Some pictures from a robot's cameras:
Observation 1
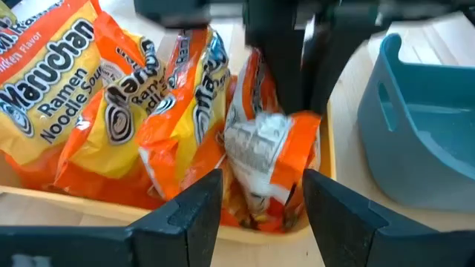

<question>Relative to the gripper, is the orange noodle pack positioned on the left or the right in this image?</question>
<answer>Left</answer>
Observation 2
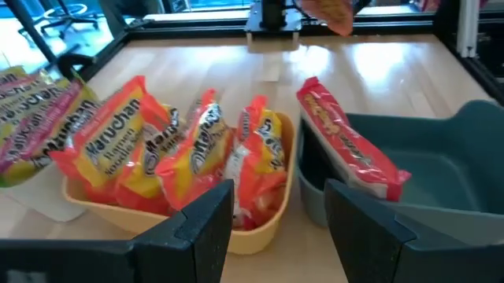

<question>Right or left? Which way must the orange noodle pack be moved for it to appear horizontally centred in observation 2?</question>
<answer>Right</answer>
